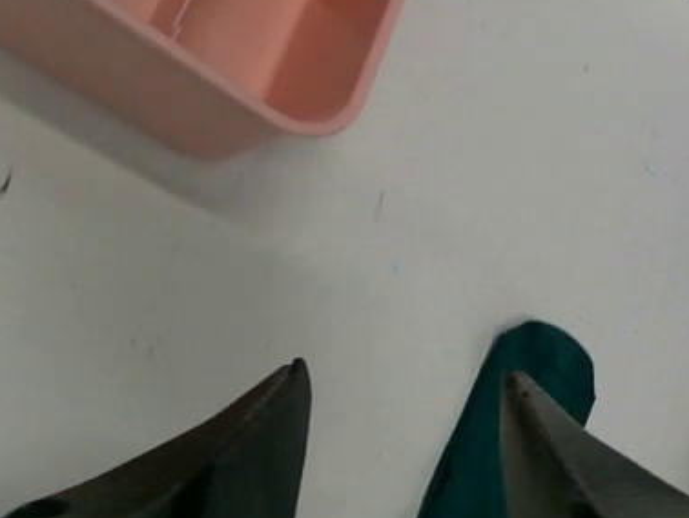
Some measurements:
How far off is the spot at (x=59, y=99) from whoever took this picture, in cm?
28 centimeters
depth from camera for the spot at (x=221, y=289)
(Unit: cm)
31 centimeters
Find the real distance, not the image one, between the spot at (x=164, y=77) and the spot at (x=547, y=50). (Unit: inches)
11 inches
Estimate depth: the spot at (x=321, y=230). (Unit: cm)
34 centimeters
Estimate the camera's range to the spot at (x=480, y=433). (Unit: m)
0.37 meters
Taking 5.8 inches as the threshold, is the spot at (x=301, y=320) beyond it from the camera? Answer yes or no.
yes
